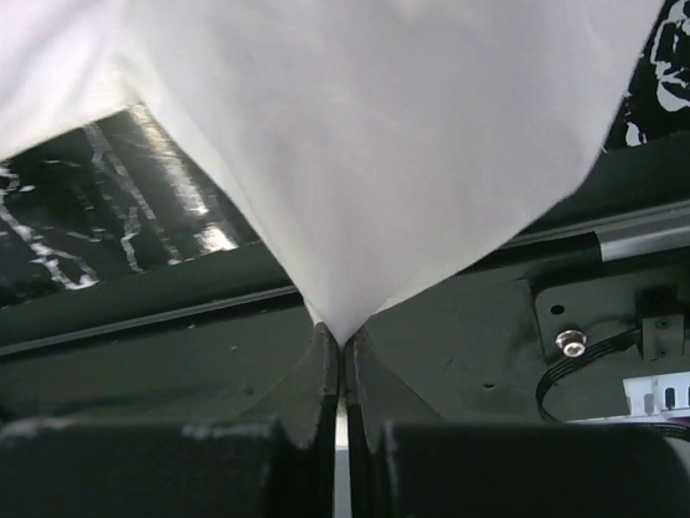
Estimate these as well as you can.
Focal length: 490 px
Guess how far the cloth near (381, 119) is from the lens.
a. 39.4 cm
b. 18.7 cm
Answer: b.
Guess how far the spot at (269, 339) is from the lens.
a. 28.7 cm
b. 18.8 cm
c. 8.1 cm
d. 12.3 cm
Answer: a.
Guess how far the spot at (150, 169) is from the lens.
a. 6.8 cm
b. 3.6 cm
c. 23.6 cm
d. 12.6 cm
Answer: c.
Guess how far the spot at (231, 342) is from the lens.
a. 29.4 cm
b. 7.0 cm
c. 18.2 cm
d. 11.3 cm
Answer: a.
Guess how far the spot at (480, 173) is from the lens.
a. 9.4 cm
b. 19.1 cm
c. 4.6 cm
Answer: b.
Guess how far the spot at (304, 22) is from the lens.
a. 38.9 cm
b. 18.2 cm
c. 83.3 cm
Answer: b.
